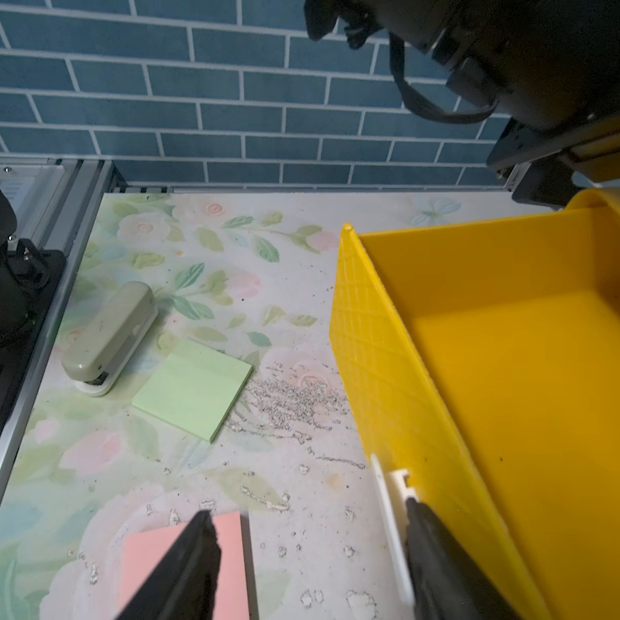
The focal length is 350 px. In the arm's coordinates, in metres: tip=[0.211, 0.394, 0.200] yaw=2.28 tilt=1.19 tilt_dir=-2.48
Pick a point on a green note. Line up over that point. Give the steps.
Green note: pixel (189, 394)
Going straight down, the gripper lands at: (274, 599)
Error right in the picture ≈ -0.085 m
Error up in the picture ≈ 0.135 m
Picture right, in the arm's axes = (cos(yaw), sin(yaw)) = (cos(2.28), sin(2.28)) = (-0.651, 0.759)
Picture up, in the arm's axes = (-sin(yaw), cos(yaw)) = (-0.759, -0.651)
Move = error right × picture right + error up × picture up = -0.085 × (-0.651, 0.759) + 0.135 × (-0.759, -0.651) = (-0.047, -0.152) m
Target = tip + move = (0.211, 0.394) + (-0.047, -0.152) = (0.164, 0.242) m
Distance to move = √((-0.047)² + (-0.152)²) = 0.159 m
Lined up before moving (within 0.02 m)? 0.159 ≥ 0.02, so no
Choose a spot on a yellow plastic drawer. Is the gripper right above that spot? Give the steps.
Yellow plastic drawer: pixel (564, 356)
Going straight down, the gripper lands at: (274, 599)
Error right in the picture ≈ 0.136 m
Error up in the picture ≈ 0.082 m
Picture right, in the arm's axes = (cos(yaw), sin(yaw)) = (cos(2.28), sin(2.28)) = (-0.651, 0.759)
Picture up, in the arm's axes = (-sin(yaw), cos(yaw)) = (-0.759, -0.651)
Move = error right × picture right + error up × picture up = 0.136 × (-0.651, 0.759) + 0.082 × (-0.759, -0.651) = (-0.151, 0.050) m
Target = tip + move = (0.211, 0.394) + (-0.151, 0.050) = (0.060, 0.444) m
Distance to move = √((-0.151)² + 0.050²) = 0.159 m
Lined up (within 0.02 m)? 0.159 ≥ 0.02, so no
